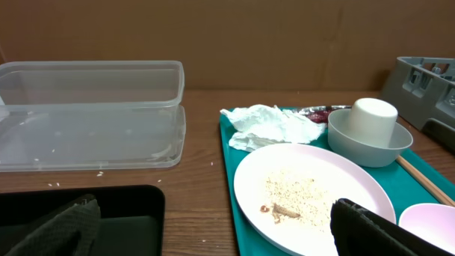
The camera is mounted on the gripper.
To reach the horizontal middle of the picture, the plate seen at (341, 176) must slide left.
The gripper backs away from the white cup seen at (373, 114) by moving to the left.
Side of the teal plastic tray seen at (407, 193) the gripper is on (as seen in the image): left
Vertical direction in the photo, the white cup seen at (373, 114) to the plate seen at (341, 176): down.
